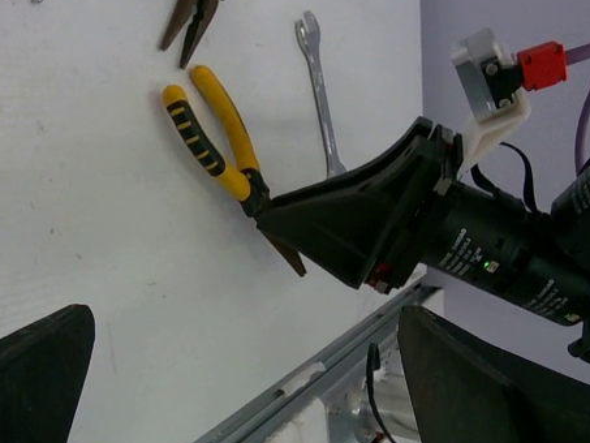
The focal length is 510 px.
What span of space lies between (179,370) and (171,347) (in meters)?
0.02

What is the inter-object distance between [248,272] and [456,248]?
0.511 ft

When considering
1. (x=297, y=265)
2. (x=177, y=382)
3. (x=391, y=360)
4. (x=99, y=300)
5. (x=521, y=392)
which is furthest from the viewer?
(x=391, y=360)

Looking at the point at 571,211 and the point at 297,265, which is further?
the point at 297,265

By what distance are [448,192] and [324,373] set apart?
0.27 metres

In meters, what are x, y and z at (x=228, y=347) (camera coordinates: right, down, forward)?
(-0.049, 0.092, 0.365)

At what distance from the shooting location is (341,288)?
0.53 meters

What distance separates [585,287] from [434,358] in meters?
0.22

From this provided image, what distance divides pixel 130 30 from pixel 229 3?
0.330ft

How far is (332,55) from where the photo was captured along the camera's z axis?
50.0cm

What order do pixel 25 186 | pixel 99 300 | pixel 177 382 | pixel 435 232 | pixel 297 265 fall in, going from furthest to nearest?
1. pixel 297 265
2. pixel 177 382
3. pixel 435 232
4. pixel 99 300
5. pixel 25 186

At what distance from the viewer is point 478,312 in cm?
78.1

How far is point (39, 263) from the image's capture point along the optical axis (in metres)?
0.24

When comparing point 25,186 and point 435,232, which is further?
point 435,232

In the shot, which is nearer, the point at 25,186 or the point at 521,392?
the point at 521,392

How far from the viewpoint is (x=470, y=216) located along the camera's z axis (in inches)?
11.72

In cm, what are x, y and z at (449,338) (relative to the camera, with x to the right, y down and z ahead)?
(3.4, 2.6, 11.3)

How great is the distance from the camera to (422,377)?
12.8 cm

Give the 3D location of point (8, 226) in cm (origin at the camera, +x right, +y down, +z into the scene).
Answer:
(-13.2, 0.2, 22.6)

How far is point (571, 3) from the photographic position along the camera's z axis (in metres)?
0.67

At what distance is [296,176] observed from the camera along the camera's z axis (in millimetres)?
445

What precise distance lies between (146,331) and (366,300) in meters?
0.33

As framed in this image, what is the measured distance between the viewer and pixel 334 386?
1.644 ft
